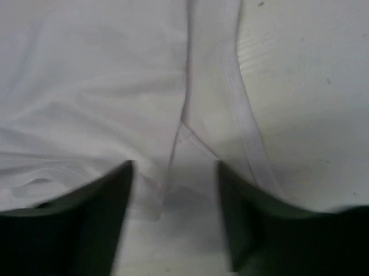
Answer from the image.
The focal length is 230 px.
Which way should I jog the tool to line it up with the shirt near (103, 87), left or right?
left
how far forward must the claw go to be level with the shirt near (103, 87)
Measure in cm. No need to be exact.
about 7 centimeters
